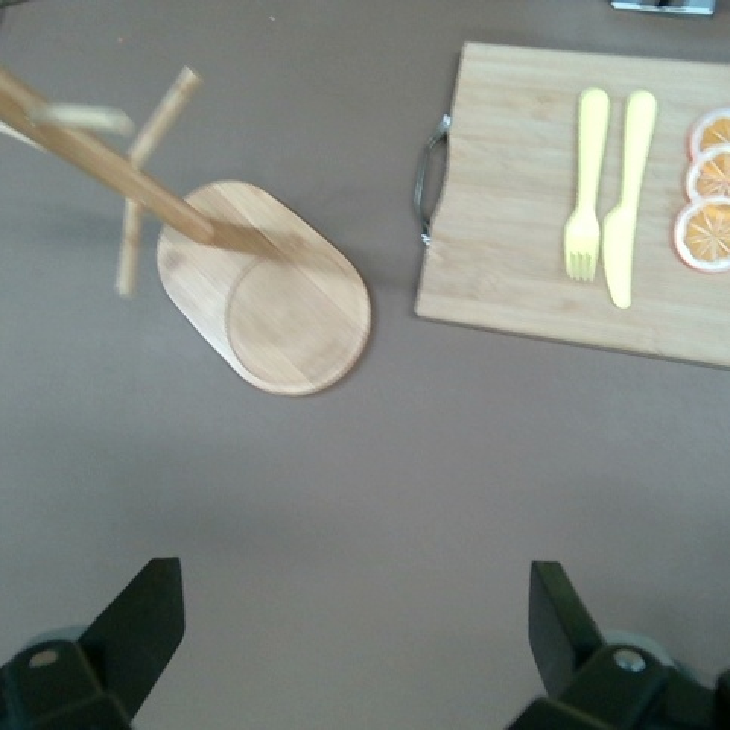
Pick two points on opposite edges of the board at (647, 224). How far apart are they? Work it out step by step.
Actual span ≈ 23.8 cm
Edge pixels: (629, 352), (672, 61)
Apparent span = √((672 − 629)² + (352 − 61)²) = 294 px
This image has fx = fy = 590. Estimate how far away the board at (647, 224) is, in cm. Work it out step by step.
Distance = focal length × actual span ÷ apparent span = 590 × 23.8 ÷ 294 = 47.8 cm
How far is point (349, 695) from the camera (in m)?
0.487
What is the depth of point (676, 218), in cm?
46.0
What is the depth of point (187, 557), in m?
0.518
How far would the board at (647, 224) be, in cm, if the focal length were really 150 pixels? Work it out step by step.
Distance = focal length × actual span ÷ apparent span = 150 × 23.8 ÷ 294 = 12.1 cm
